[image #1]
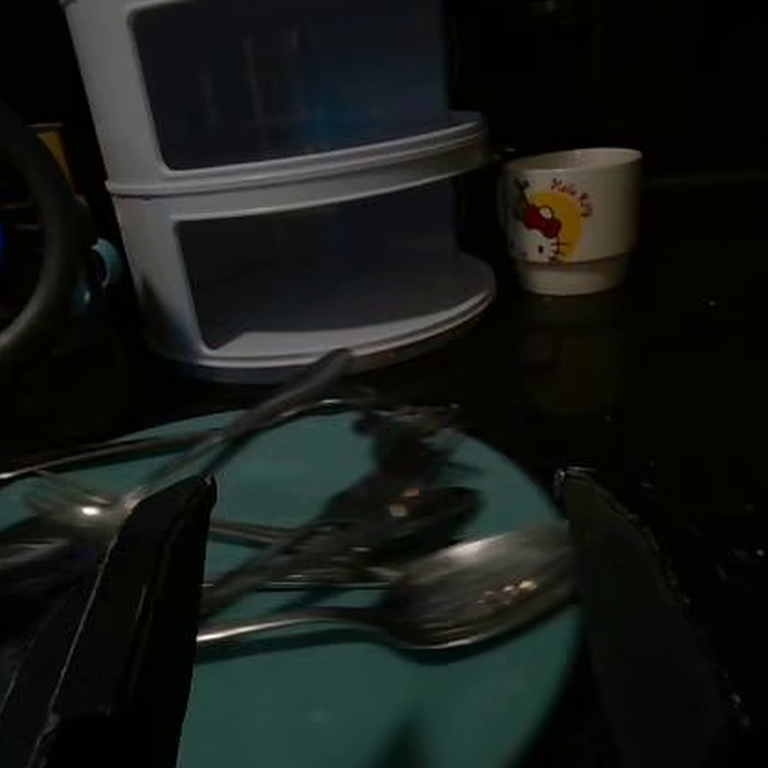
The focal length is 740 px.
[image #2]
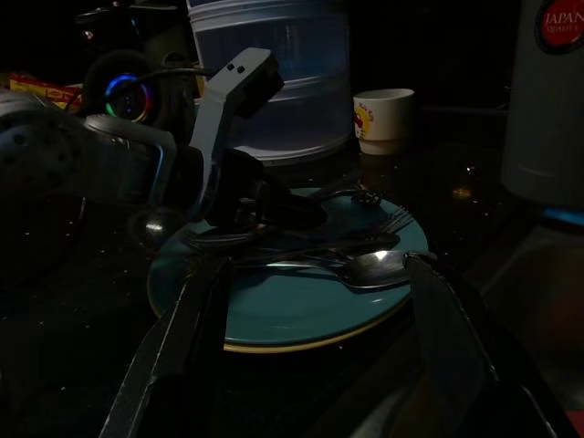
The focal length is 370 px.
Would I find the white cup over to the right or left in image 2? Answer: right
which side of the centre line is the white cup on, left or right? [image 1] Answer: right
